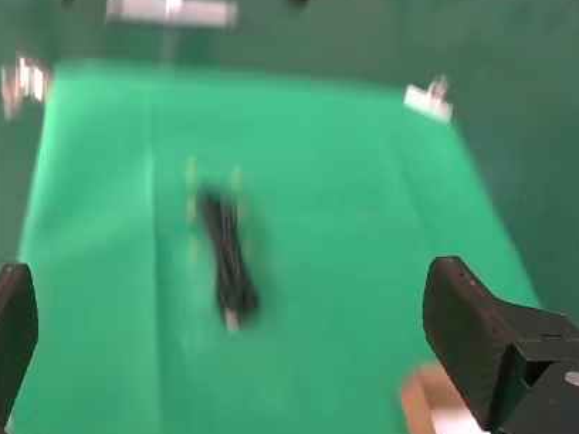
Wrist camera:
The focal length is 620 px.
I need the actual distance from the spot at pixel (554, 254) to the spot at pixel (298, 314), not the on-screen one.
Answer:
Roughly 40.7 centimetres.
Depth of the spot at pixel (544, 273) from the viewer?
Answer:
Roughly 85.6 centimetres.
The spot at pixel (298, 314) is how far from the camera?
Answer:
Roughly 67.5 centimetres.
